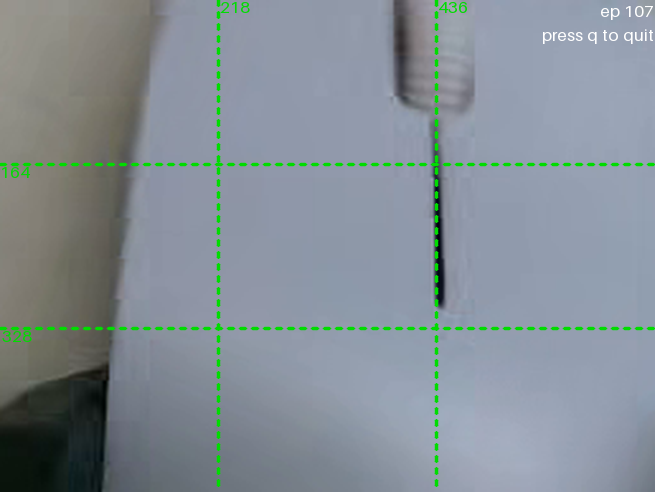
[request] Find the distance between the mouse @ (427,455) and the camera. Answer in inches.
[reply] 3.2 inches.
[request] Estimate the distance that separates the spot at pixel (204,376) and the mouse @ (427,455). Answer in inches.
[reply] 0.8 inches.
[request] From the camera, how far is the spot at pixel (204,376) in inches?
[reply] 3.3 inches.
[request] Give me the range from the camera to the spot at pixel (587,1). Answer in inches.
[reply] 4.7 inches.
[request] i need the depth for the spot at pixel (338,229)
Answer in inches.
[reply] 3.6 inches.
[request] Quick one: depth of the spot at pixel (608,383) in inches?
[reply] 3.5 inches.
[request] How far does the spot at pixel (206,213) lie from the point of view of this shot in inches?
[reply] 3.6 inches.
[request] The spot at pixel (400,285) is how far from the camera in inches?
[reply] 3.6 inches.
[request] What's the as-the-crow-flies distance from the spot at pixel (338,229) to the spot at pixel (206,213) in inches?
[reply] 0.5 inches.
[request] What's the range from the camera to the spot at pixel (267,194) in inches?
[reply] 3.7 inches.
